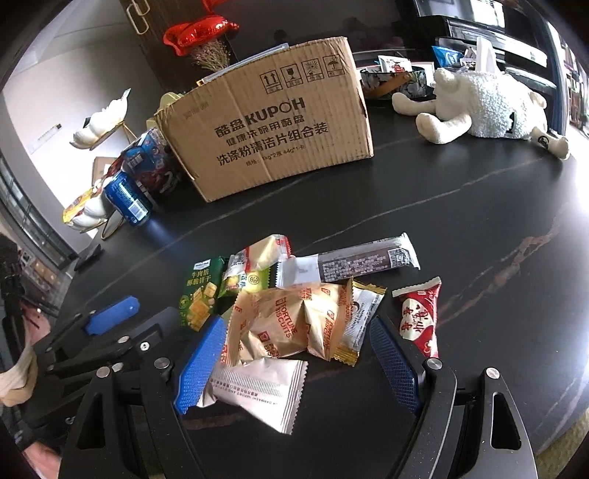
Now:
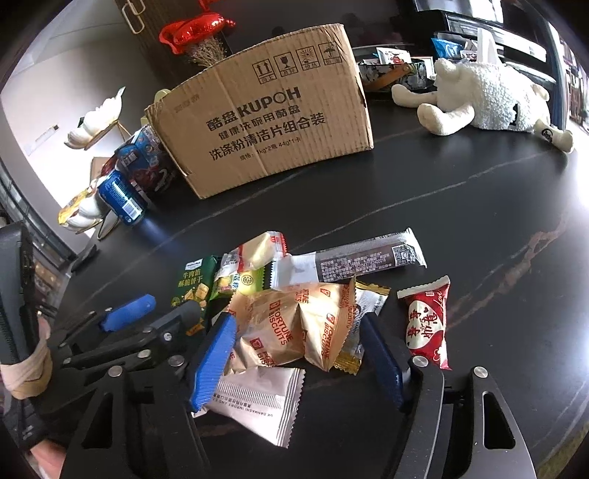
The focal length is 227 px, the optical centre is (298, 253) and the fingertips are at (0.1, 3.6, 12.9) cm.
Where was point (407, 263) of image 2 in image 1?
[401, 265]
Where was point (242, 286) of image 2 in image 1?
[249, 285]
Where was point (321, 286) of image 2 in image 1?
[322, 286]
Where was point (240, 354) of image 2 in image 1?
[248, 346]
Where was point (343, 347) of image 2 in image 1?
[342, 340]
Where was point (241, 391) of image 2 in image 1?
[248, 381]
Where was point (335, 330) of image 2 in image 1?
[334, 325]
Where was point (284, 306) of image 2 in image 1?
[290, 303]
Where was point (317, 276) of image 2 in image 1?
[319, 276]
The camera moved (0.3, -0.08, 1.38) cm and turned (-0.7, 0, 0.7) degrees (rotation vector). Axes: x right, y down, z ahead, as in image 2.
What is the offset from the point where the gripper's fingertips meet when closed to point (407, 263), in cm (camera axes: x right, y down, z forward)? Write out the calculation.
In image 1: (401, 265)
Lens distortion: small
With the camera's turn undone = (401, 265) rotated by (0.7, 0, -0.7) degrees = (401, 261)
Shift in x = 401 - 407 = -6 px, too small to triangulate
Depth by eye ~ 13.7 cm
Right of the camera ~ 7.2 cm
Down from the camera ~ 0.6 cm
Offset = (right, down, depth) - fingertips = (7.2, 0.6, 13.7) - (0.1, 3.6, 12.9) = (7.1, -3.0, 0.8) cm
Between the fingers? no
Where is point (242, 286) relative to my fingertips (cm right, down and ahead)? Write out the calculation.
In image 1: (249, 285)
Lens distortion: small
With the camera's turn undone = (249, 285) rotated by (0.7, 0, -0.7) degrees = (249, 283)
Shift in x = 249 - 242 = 7 px, too small to triangulate
Depth by eye ~ 16.7 cm
Right of the camera = (x - centre x) * depth / focal length = (242 - 298) * 16.7 / 227 = -4.1 cm
Down from the camera = (y - centre y) * depth / focal length = (286 - 253) * 16.7 / 227 = 2.4 cm
Offset = (right, down, depth) - fingertips = (-4.1, 2.4, 16.7) - (0.1, 3.6, 12.9) = (-4.2, -1.2, 3.8) cm
Between the fingers? no
